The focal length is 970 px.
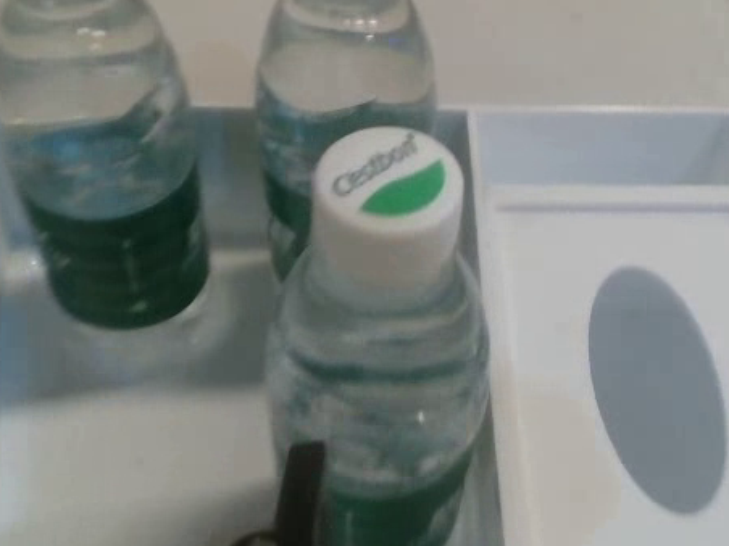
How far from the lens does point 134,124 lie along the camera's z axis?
0.30m

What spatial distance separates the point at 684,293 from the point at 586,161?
3.38 inches

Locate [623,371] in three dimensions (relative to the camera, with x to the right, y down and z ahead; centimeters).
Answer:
(8.2, 3.1, 31.1)

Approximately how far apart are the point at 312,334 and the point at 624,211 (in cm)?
16.6

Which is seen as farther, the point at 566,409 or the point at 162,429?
the point at 162,429

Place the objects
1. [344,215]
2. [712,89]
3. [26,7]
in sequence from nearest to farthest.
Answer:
1. [344,215]
2. [26,7]
3. [712,89]

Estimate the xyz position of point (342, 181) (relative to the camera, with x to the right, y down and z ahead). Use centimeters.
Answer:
(-0.4, -1.9, 20.1)

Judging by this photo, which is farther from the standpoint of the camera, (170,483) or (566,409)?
(170,483)

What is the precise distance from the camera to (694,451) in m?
0.29

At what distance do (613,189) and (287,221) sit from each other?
12.0 cm

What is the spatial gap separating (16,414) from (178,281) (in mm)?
86

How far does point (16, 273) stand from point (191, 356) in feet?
0.29

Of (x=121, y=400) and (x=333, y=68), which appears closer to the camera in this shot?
(x=333, y=68)

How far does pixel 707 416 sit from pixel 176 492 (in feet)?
0.61

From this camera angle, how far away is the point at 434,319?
0.738 ft

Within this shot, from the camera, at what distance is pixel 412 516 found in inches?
10.66

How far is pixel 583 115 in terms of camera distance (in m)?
0.38

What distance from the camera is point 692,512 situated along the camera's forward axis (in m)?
0.28

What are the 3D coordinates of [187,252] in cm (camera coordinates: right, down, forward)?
(-6.3, -0.7, 34.7)

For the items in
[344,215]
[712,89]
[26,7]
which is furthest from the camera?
[712,89]

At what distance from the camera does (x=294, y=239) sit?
34.2cm

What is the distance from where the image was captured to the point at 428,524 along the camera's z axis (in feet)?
0.92

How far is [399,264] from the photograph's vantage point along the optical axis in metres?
0.20
